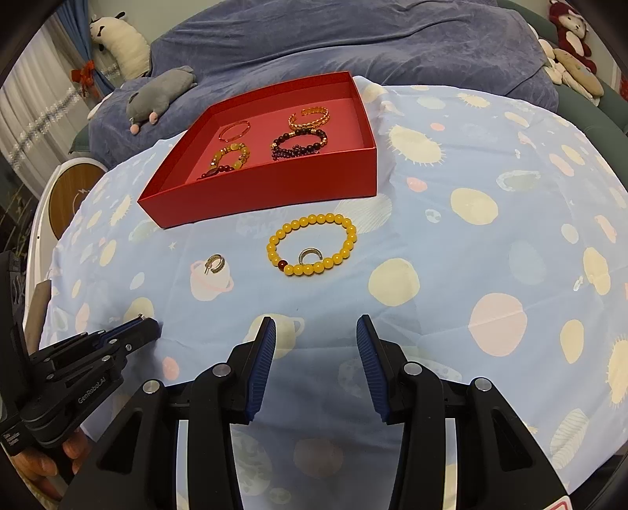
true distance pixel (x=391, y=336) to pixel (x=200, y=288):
0.153m.
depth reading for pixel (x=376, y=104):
0.268m.
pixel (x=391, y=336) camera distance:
0.140m.
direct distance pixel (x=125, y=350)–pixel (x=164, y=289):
0.080m.
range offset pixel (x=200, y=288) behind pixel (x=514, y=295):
0.059m.
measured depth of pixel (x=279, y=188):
0.195m.
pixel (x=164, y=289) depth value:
0.198m.
